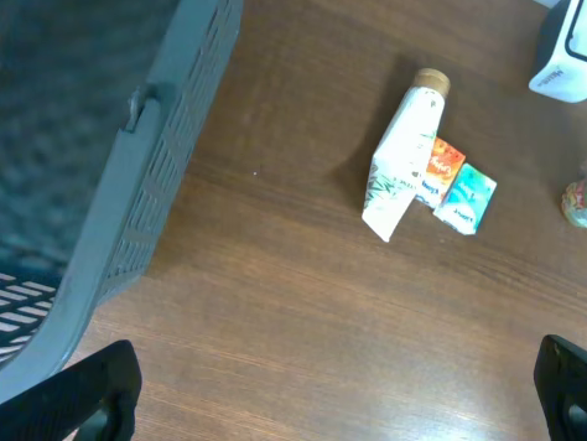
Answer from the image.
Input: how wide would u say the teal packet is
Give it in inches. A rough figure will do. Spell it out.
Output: two inches
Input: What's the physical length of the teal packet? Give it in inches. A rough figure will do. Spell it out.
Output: three inches
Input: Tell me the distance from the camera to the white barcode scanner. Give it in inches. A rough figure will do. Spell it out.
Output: twenty inches
